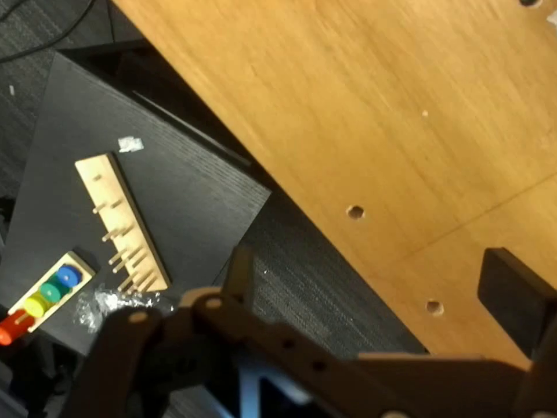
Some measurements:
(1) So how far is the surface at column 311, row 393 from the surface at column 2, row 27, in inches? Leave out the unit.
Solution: 50.6
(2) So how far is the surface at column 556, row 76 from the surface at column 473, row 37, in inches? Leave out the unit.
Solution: 1.6
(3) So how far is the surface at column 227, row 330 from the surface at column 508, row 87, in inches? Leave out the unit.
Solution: 6.9
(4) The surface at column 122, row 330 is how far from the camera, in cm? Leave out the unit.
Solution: 10.2
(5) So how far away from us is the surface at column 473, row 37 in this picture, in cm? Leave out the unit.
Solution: 19.3
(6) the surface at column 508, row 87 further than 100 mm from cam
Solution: yes
